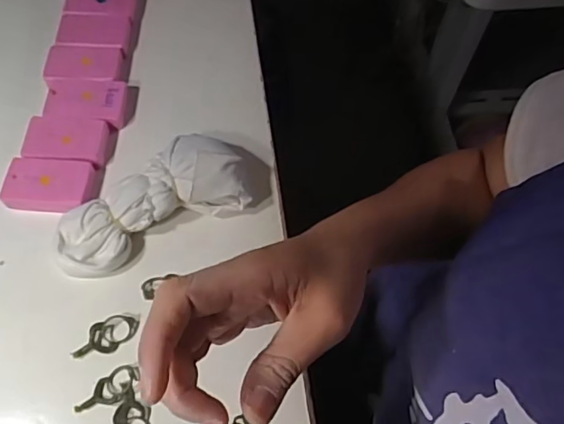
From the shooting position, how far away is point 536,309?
0.878ft

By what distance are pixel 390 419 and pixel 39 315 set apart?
280 millimetres

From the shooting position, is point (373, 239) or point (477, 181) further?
point (477, 181)

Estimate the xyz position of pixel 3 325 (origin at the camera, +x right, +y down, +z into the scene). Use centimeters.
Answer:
(-21.5, 8.8, 40.7)

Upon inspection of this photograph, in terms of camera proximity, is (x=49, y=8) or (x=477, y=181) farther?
(x=49, y=8)

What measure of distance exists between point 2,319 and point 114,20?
0.309 metres

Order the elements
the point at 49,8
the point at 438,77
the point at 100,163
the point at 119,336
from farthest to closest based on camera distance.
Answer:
the point at 438,77
the point at 49,8
the point at 100,163
the point at 119,336

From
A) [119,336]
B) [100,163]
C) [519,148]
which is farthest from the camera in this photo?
[100,163]

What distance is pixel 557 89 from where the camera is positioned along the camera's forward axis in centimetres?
35.4

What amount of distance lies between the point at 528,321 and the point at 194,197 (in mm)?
258

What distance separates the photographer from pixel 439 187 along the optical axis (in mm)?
381

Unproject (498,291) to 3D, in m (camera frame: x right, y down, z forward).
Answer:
(0.119, 0.044, 0.290)

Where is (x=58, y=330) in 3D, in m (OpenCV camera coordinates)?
(-0.173, 0.092, 0.408)

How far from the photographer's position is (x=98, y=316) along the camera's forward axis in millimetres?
412

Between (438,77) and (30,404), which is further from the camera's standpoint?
(438,77)

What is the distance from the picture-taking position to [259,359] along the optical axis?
9.62 inches

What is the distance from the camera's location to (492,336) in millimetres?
283

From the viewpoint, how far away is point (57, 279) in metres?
0.426

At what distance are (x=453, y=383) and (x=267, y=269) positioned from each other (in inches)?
5.17

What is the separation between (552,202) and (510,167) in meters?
0.100

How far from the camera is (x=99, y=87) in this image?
0.493m

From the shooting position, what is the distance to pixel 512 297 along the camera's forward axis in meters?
0.282
